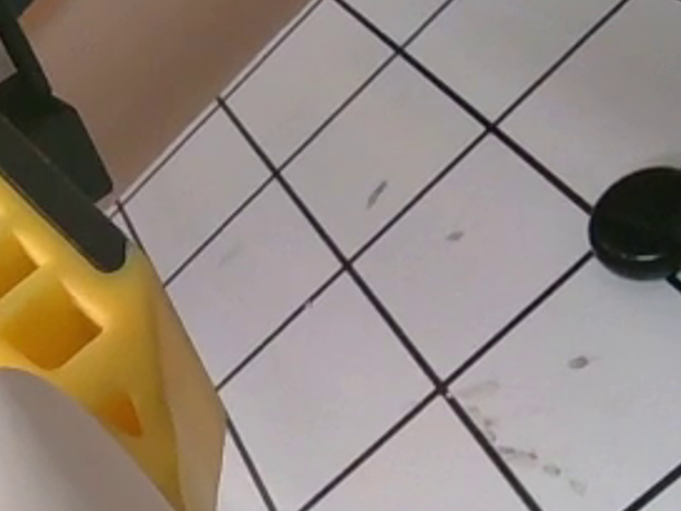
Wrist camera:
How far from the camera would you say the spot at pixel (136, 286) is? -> Roughly 120mm.
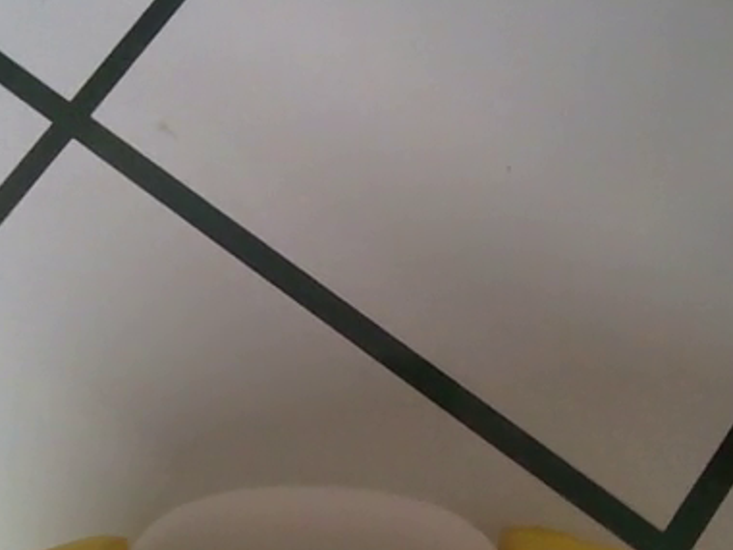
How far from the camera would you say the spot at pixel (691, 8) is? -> Roughly 114mm.
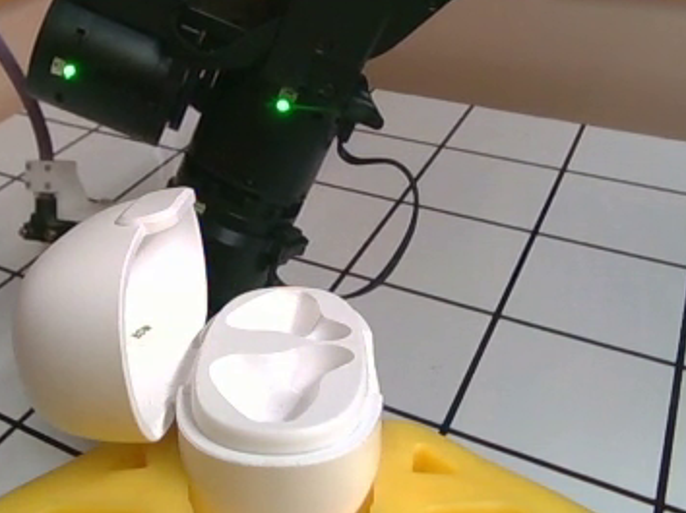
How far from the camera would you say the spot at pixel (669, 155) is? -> Roughly 650mm.
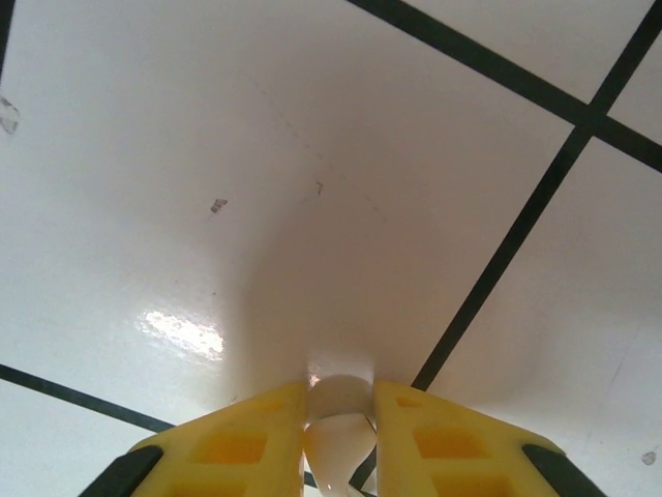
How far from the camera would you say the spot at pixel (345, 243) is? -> Roughly 81mm.
